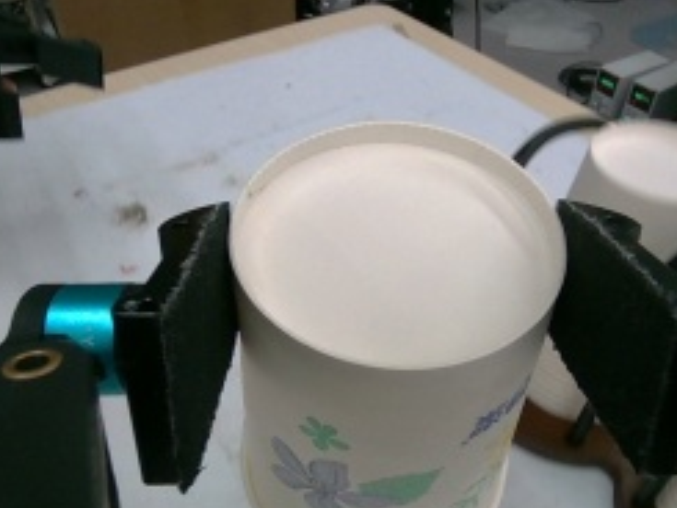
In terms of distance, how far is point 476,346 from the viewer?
0.08m

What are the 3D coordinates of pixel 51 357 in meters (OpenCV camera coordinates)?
(-0.033, 0.012, 0.068)

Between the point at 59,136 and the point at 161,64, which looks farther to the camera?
the point at 161,64

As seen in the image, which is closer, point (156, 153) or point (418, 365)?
point (418, 365)

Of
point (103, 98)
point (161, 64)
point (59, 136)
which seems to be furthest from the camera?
point (161, 64)

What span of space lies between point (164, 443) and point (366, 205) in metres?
0.05

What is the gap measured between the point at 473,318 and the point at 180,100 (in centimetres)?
49.4

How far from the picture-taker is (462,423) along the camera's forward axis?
0.09 metres

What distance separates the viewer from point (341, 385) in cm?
8.4

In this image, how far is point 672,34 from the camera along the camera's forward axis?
94.04 inches

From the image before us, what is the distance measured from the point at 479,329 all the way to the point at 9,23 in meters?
0.36

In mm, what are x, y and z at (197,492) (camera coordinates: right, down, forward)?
(-64, 108, 267)

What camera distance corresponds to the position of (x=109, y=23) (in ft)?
5.96

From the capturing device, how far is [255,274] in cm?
9.0

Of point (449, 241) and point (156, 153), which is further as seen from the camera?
point (156, 153)

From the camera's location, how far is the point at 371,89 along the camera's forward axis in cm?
54.8

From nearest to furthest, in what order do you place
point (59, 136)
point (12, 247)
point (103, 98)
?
point (12, 247) → point (59, 136) → point (103, 98)

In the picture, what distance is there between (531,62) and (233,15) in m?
1.07

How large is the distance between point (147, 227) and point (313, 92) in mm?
216

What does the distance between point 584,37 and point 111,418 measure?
2504mm

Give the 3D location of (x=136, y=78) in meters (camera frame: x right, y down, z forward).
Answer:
(-0.195, -0.170, 0.591)

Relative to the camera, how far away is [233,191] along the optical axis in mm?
436

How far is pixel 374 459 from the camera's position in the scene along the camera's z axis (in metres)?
0.09
